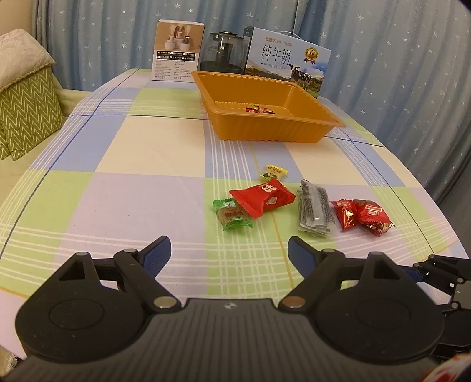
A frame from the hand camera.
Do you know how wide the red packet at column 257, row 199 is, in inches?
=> 1.2 in.
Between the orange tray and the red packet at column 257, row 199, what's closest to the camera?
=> The red packet.
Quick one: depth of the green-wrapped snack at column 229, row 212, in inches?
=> 8.7 in.
